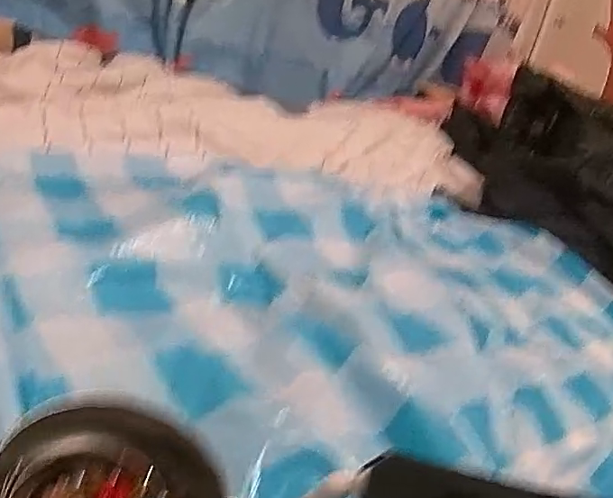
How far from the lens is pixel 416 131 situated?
1.20 m

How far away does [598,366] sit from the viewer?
59.7cm

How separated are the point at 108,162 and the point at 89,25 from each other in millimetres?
491

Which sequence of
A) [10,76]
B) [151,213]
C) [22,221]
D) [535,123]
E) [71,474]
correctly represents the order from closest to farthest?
[71,474], [22,221], [151,213], [10,76], [535,123]

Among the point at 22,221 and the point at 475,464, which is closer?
the point at 475,464

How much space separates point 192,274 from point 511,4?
153.1 cm

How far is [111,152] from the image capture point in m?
0.65

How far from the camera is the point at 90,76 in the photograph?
2.778 feet

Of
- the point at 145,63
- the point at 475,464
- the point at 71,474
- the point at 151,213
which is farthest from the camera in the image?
the point at 145,63

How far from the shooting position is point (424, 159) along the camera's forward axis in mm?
1095

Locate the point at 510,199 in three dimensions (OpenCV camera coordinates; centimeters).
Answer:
(37.4, -10.4, 96.9)

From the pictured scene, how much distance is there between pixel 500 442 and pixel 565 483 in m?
0.07

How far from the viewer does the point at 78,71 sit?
0.85 meters

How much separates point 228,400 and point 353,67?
3.506ft

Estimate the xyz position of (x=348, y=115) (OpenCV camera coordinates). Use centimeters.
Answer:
(9.2, -27.3, 111.6)

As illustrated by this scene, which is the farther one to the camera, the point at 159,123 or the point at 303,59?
the point at 303,59

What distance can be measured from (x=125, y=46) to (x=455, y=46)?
0.91 metres

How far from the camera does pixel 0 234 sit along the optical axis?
0.41 metres

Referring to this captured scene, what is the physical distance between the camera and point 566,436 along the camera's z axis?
440mm

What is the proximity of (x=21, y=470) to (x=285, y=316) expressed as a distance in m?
0.24

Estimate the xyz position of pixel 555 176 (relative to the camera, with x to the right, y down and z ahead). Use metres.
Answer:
(0.460, -0.153, 0.949)

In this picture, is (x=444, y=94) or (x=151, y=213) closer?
(x=151, y=213)

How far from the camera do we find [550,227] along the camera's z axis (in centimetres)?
91.7
